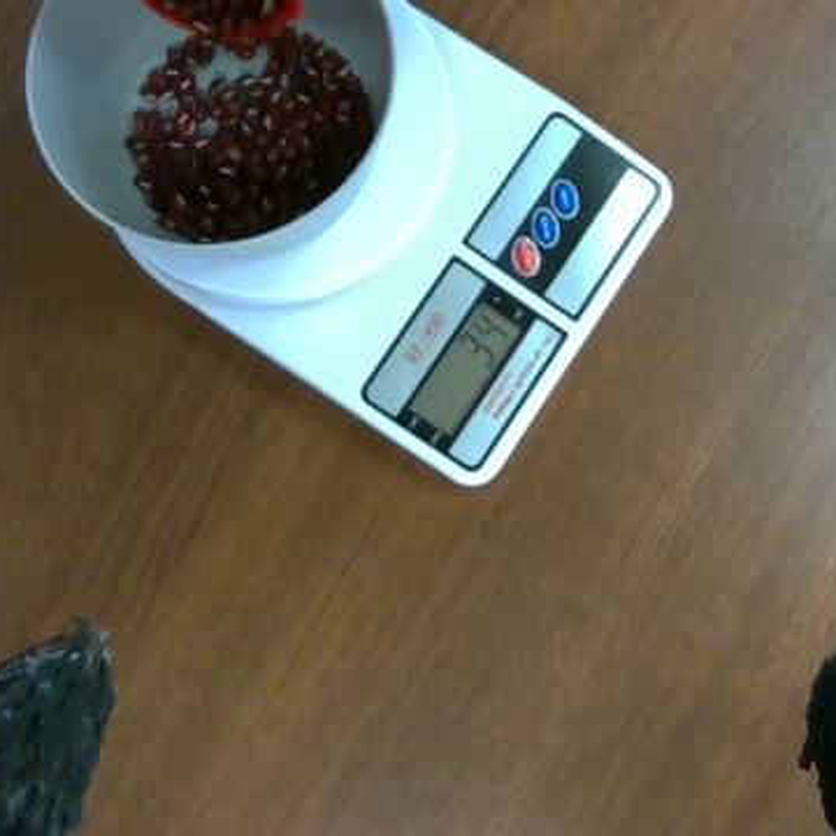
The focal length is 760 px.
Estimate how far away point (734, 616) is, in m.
0.307
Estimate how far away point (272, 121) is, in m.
0.276
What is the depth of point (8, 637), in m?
0.306
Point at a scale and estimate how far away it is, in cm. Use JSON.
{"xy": [428, 312], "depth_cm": 29.9}
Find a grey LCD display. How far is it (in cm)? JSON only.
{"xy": [488, 335], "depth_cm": 30.1}
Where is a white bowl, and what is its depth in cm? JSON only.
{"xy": [103, 38], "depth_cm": 26.5}
